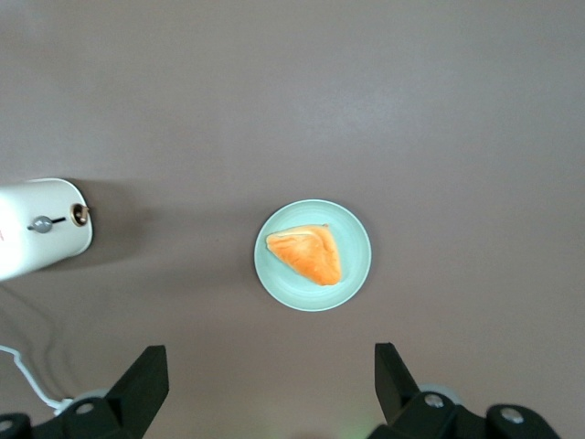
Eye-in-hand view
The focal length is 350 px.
depth at the toaster:
472 millimeters
dist the toaster at (41, 227) to the plate at (353, 253):
470 millimeters
the plate width:
202 millimeters
the plate range from camera:
617 millimeters
